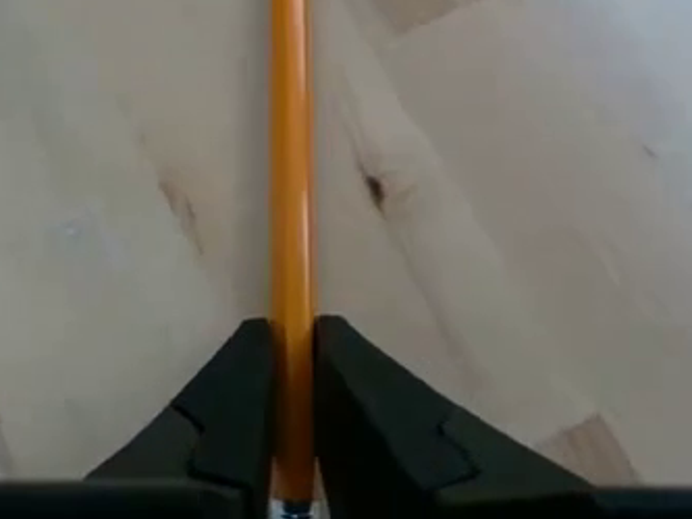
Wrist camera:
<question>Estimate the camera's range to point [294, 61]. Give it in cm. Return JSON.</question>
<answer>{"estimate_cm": 9.0}</answer>
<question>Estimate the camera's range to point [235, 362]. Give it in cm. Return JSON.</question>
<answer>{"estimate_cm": 8.2}</answer>
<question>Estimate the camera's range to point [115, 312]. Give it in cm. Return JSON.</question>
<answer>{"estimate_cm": 8.3}</answer>
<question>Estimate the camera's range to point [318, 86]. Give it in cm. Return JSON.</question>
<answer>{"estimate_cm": 9.0}</answer>
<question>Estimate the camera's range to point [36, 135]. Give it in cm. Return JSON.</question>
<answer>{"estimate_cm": 8.5}</answer>
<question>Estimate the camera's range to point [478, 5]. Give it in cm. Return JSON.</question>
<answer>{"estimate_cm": 9.5}</answer>
